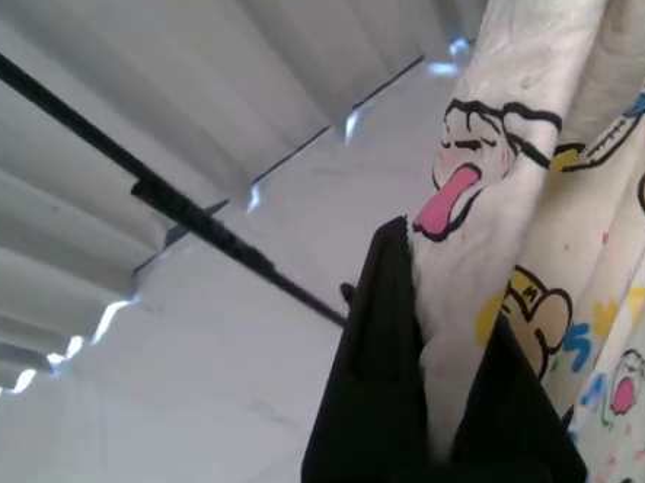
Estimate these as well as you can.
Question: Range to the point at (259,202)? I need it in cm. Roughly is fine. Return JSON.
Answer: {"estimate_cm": 164}

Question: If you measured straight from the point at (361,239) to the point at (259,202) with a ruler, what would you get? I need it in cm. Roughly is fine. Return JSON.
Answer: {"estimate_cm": 44}

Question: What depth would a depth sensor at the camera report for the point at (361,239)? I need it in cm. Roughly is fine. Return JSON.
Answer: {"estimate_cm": 136}

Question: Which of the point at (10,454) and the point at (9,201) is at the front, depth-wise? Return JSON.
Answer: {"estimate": "point at (9,201)"}

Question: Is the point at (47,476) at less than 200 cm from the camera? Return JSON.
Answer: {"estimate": true}

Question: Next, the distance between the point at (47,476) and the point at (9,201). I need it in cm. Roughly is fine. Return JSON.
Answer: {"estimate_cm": 85}

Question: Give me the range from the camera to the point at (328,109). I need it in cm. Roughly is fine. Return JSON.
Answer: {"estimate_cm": 153}

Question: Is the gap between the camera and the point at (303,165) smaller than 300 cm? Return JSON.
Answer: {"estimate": true}

